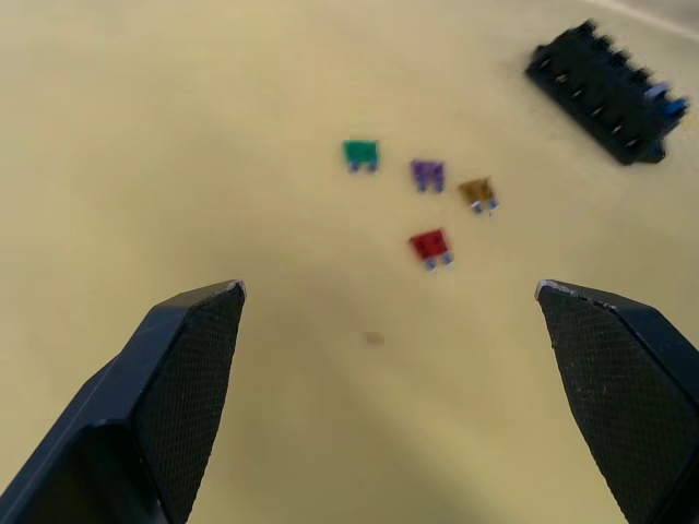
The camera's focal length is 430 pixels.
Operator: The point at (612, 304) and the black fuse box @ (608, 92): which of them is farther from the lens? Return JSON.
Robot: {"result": "black fuse box @ (608, 92)"}
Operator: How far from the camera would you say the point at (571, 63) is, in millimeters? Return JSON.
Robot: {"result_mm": 270}
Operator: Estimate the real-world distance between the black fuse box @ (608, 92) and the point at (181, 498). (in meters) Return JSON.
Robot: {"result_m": 0.305}
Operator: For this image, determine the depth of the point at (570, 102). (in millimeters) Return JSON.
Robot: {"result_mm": 275}
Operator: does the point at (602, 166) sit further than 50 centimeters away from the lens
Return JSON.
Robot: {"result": false}
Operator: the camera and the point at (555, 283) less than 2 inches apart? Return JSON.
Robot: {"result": false}
